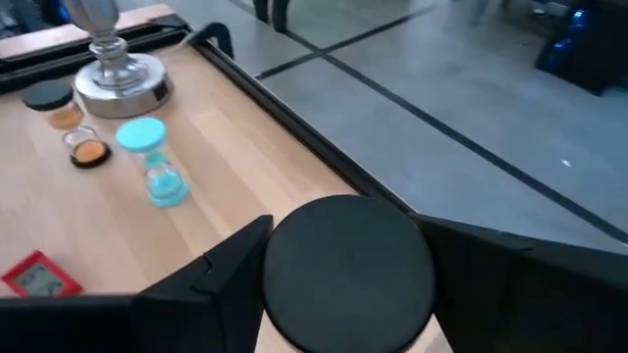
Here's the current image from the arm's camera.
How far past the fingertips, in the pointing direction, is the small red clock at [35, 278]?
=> 5.8 in.
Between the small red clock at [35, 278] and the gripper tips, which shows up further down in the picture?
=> The small red clock at [35, 278].
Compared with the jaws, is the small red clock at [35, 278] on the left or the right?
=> Left.
